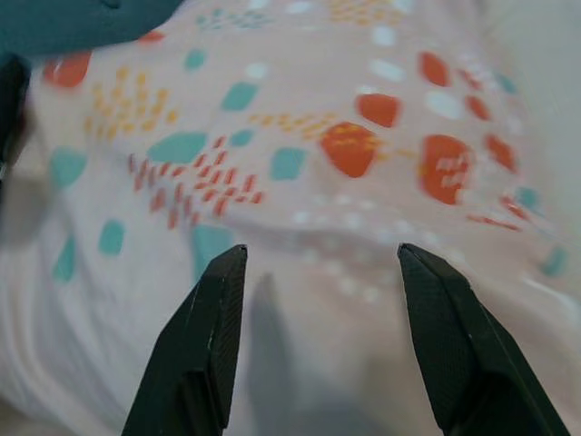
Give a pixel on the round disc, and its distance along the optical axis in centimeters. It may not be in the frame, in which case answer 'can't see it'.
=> can't see it
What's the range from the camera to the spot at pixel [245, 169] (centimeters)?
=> 17.4
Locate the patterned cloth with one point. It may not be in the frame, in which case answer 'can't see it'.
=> [300, 173]
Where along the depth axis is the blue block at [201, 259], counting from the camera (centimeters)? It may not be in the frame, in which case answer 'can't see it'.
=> can't see it
